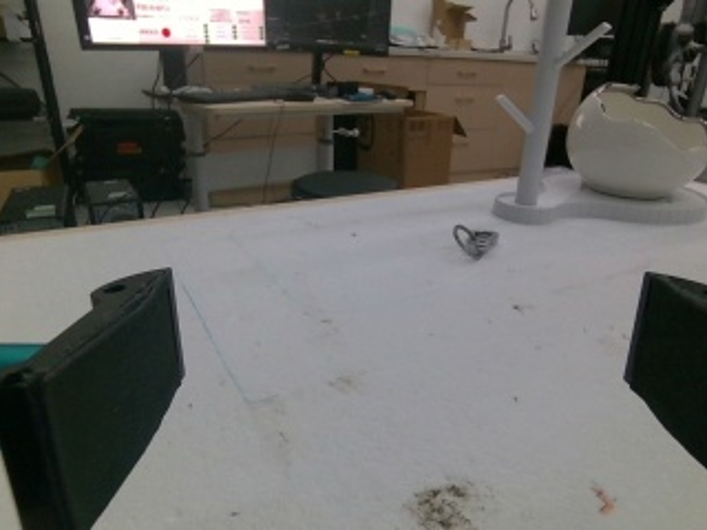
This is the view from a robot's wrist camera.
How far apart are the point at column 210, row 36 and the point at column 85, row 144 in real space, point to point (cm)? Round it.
110 centimetres or so.

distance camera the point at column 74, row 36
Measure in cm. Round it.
265 centimetres from the camera.

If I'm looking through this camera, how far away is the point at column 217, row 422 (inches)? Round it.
It's 8 inches away.

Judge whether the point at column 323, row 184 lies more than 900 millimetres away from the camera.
yes

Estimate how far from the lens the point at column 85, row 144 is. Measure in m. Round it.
That's 2.35 metres.

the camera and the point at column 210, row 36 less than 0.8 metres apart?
no

